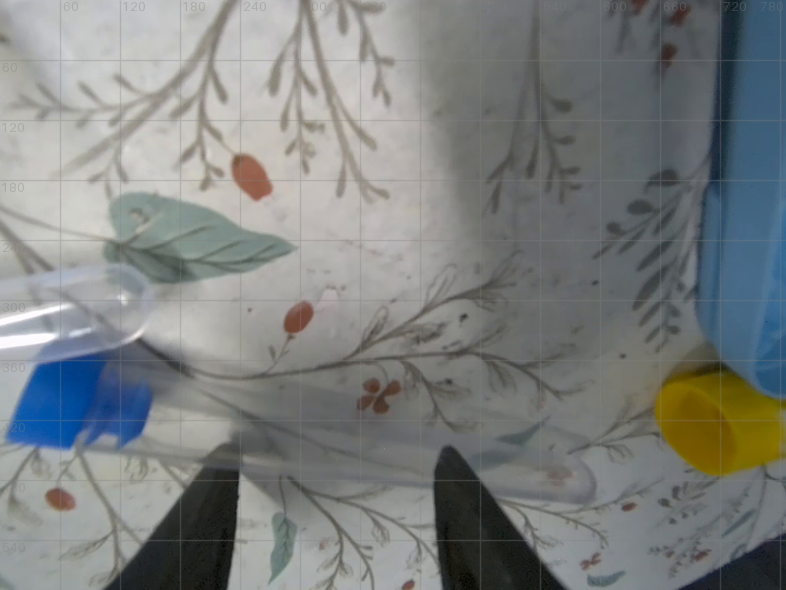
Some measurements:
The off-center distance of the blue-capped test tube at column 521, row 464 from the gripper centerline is 6.4 cm to the right.
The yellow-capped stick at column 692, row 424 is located 11.5 cm from the end effector's fingertips.
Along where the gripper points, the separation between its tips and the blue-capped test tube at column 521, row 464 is 2.3 cm.
